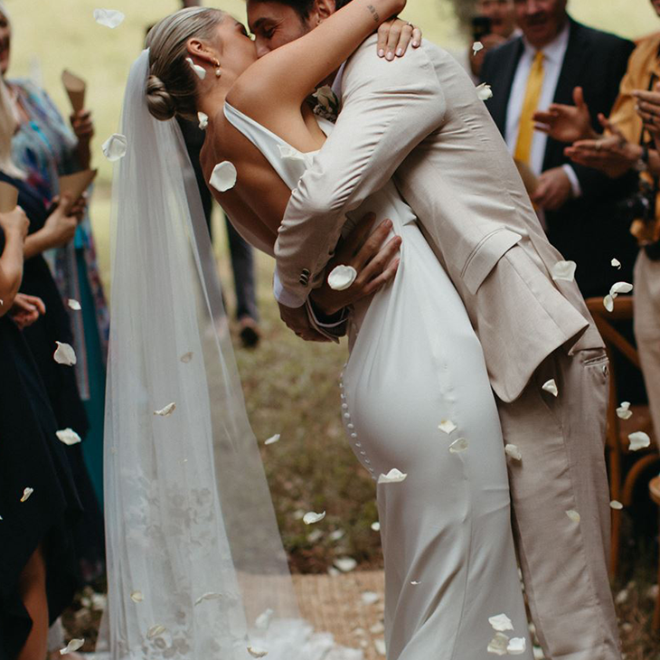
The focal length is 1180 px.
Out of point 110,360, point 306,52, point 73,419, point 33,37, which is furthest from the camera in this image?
point 33,37

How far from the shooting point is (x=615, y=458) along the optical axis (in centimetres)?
463

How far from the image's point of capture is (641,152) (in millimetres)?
4394

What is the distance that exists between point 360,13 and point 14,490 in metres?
1.82

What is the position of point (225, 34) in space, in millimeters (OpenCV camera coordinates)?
(-248, -701, 2810)

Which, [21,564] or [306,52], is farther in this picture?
[21,564]

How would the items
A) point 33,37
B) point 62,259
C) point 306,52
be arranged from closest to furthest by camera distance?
point 306,52 → point 62,259 → point 33,37

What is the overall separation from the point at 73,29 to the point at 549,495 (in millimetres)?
17121

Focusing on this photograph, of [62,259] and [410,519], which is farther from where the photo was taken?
[62,259]

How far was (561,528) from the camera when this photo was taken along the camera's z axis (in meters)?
2.66

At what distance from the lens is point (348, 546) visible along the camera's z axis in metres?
5.38

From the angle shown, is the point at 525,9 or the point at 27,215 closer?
the point at 27,215

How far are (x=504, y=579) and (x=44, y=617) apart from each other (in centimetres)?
168

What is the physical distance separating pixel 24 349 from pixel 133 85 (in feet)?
3.39

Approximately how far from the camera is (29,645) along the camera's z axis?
3.60 meters

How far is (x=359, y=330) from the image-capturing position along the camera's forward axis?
9.12ft

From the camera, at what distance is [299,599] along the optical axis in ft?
15.9

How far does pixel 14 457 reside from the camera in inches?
141

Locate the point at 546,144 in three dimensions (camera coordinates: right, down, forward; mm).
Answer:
(955, -819, 5177)

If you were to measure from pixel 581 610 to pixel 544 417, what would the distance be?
1.46 ft

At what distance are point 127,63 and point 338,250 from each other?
611 inches

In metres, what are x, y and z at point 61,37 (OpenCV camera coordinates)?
(-4.12, -4.48, 18.19)

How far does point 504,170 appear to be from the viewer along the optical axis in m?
2.69
